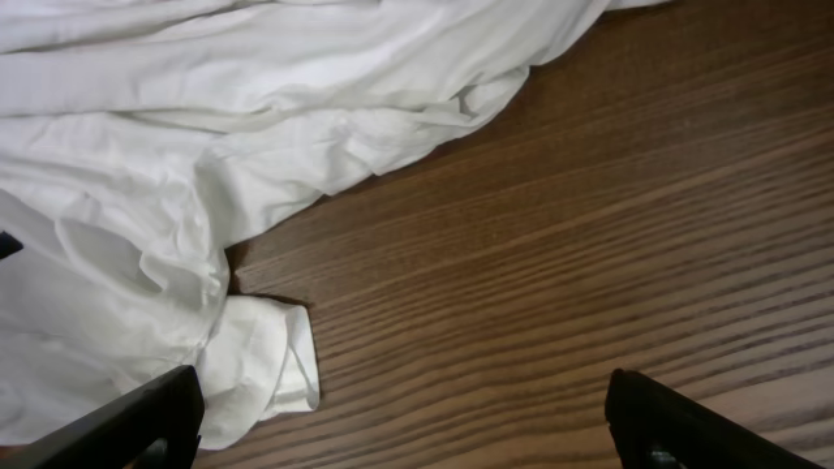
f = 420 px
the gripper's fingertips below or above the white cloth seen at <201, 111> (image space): Below.
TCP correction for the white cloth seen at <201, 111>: 0.129 metres to the left, 0.033 metres up.
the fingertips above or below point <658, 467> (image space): Above.
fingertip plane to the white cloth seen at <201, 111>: 0.189 metres.
